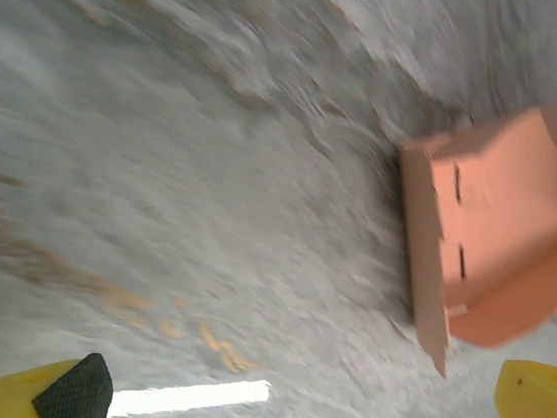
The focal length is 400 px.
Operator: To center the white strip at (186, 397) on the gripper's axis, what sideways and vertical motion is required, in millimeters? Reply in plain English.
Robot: The alignment correction needed for the white strip at (186, 397) in the tool frame is 40 mm to the left and 42 mm down.
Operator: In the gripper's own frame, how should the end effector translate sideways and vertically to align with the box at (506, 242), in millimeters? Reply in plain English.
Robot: To center the box at (506, 242) on the tool axis, the gripper moves 136 mm to the right and 45 mm down.
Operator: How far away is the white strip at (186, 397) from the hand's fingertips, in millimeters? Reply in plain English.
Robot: The white strip at (186, 397) sits 66 mm from the gripper's fingertips.
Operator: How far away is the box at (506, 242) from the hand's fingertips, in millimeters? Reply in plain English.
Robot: The box at (506, 242) sits 217 mm from the gripper's fingertips.
